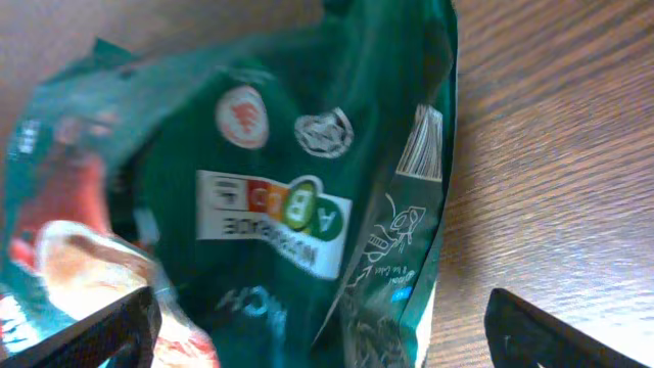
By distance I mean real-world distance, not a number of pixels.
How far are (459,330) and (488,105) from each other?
0.093 meters

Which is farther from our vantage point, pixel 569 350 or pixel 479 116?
pixel 479 116

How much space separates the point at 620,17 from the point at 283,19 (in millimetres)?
138

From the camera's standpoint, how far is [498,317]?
0.089 metres

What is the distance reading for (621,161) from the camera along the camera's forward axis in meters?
0.116

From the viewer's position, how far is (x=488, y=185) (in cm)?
13.3

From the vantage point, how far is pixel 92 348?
0.069 metres

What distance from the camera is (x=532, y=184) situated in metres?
0.127

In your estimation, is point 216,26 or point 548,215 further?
point 216,26

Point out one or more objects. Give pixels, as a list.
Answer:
- bag [265,204]

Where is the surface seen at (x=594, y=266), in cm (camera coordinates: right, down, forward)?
(9.8, 3.0, 11.9)

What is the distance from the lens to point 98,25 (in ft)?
0.740

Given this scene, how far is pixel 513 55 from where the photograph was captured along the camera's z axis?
0.129 m

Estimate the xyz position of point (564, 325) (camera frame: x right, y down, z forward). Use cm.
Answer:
(5.2, 3.1, 7.1)

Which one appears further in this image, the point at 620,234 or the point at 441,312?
the point at 441,312

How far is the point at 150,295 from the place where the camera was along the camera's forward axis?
0.292 feet

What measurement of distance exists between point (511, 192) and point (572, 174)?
2.1 centimetres

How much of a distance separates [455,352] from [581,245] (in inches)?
2.54
